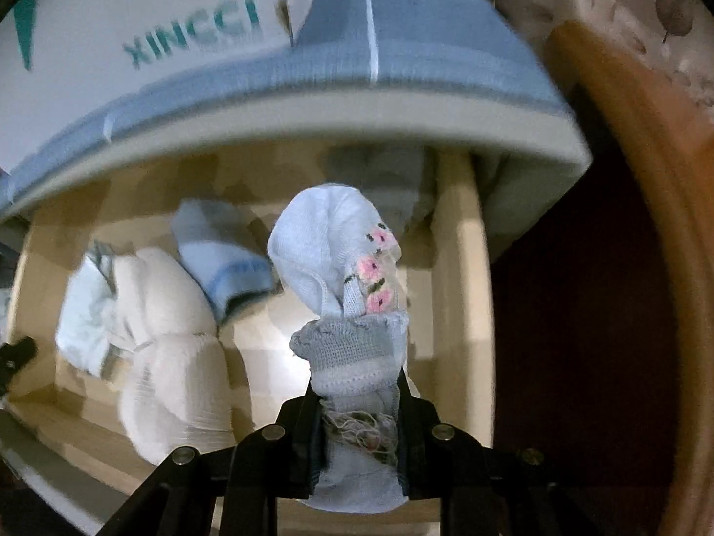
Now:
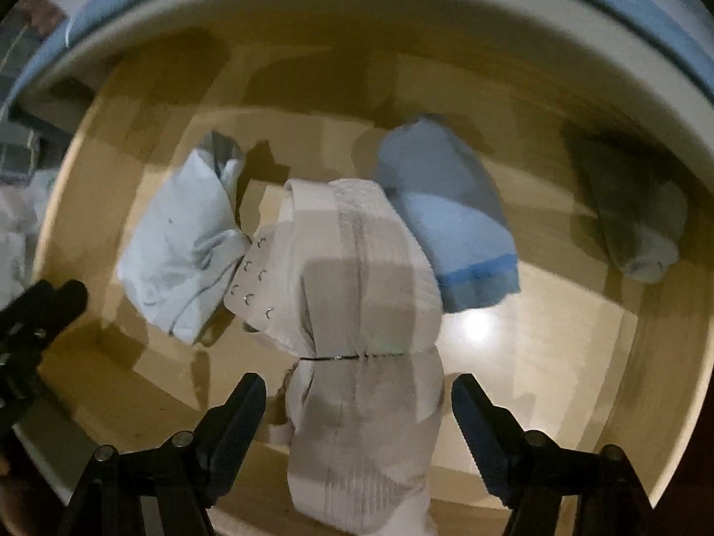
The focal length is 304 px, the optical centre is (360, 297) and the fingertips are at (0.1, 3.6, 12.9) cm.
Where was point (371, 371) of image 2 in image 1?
[156, 348]
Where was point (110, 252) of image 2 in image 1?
[53, 337]
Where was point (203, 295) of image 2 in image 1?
[100, 342]
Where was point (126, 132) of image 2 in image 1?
[53, 248]
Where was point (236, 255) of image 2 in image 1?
[115, 313]
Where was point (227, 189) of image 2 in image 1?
[103, 273]
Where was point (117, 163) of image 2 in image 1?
[50, 270]
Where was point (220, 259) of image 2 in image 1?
[105, 317]
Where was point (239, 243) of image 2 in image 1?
[111, 304]
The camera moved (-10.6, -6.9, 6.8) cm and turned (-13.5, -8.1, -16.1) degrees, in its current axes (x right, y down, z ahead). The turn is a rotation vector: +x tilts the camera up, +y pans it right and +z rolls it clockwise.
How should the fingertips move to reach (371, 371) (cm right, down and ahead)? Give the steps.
Match in image 1: (156, 348)
Lens distortion: too large to triangulate
Depth by eye ≈ 10.4 cm
Right of the camera = (x − centre x) × depth / focal length = (371 − 360) × 10.4 / 304 = 0.4 cm
Down from the camera = (y − centre y) × depth / focal length = (371 − 297) × 10.4 / 304 = 2.5 cm
Offset = (right, down, depth) − fingertips = (0.4, 2.5, 10.4) − (0.1, 3.6, 12.9) = (0.3, -1.1, -2.5) cm
If I closed now, would that point be between the fingertips? maybe
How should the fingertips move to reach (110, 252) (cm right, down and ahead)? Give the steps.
Match in image 1: (53, 337)
Lens distortion: too large to triangulate
Depth by eye ≈ 16.1 cm
Right of the camera ≈ -18.0 cm
Down from the camera ≈ -3.2 cm
Offset = (right, down, depth) − fingertips = (-18.0, -3.2, 16.1) − (0.1, 3.6, 12.9) = (-18.1, -6.8, 3.2) cm
If I closed now, would that point be between the fingertips? no
